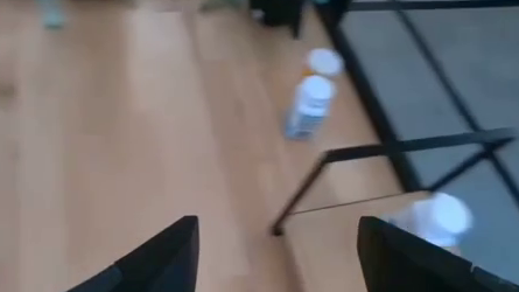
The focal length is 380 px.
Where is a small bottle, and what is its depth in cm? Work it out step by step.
Pixel: (315, 90)
Endpoints: (299, 138), (320, 77)
Apparent size = √((320 - 299)² + (138 - 77)²) = 65 px
Real size ≈ 8.7 cm
Depth = focal length × real size / apparent size = 380 × 8.7 / 65 = 50.9 cm
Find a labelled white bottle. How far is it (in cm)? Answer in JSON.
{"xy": [437, 217], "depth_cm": 35.4}
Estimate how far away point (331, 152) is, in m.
0.302
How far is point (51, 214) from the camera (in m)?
0.416
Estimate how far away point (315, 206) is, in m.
0.483
